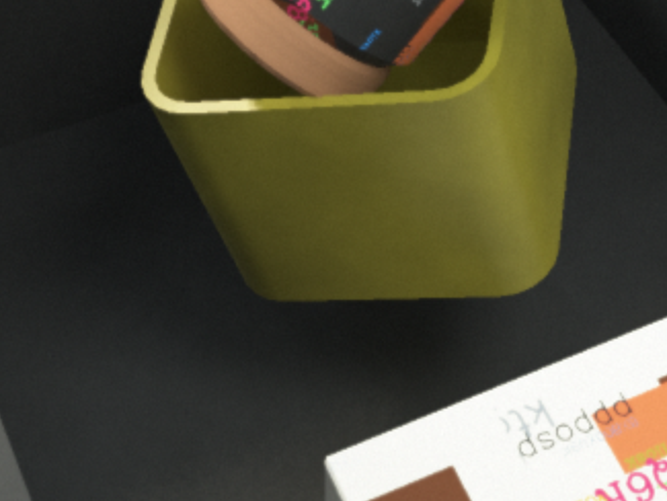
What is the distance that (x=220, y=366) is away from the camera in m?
0.616

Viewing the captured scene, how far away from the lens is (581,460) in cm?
38.8

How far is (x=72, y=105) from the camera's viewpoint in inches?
27.19

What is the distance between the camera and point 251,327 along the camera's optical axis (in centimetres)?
62.6

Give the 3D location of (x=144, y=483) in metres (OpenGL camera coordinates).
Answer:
(-0.062, -0.076, -0.586)

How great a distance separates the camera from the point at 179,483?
0.586 metres

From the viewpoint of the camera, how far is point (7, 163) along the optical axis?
27.00 inches

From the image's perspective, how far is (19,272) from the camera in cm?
64.9

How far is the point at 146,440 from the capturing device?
0.598m

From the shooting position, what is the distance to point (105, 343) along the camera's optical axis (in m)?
0.625
